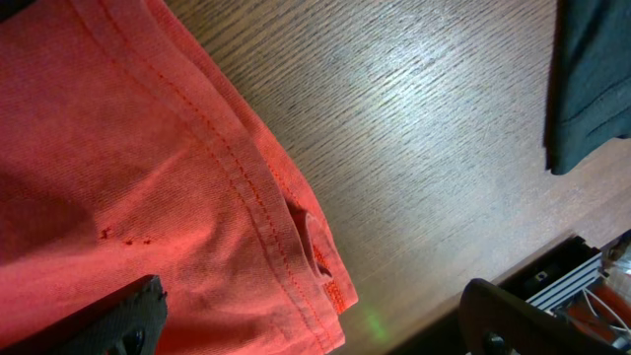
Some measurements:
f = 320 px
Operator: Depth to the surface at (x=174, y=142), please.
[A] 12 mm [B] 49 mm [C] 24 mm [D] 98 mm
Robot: D
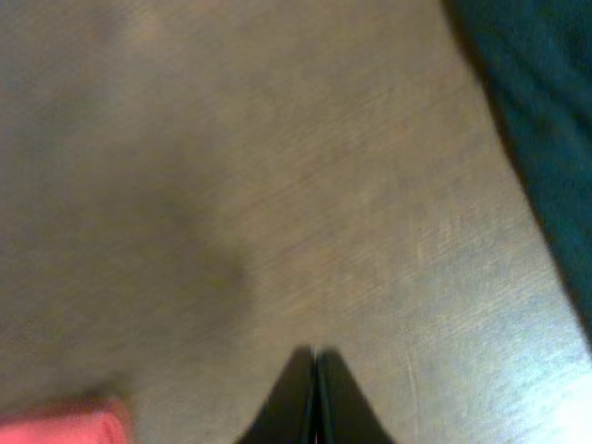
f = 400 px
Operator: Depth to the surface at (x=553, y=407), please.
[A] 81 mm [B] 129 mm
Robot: B
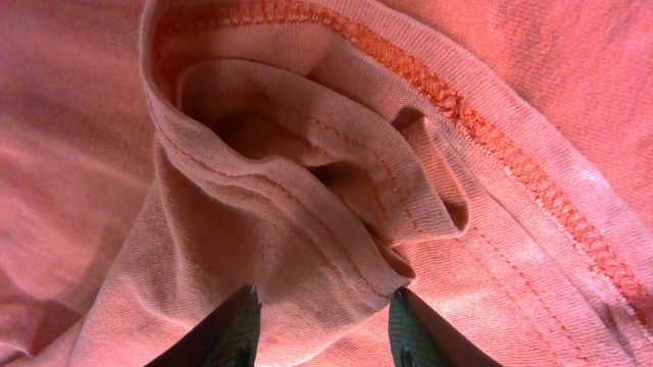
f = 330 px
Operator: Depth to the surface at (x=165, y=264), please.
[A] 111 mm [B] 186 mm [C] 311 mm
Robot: A
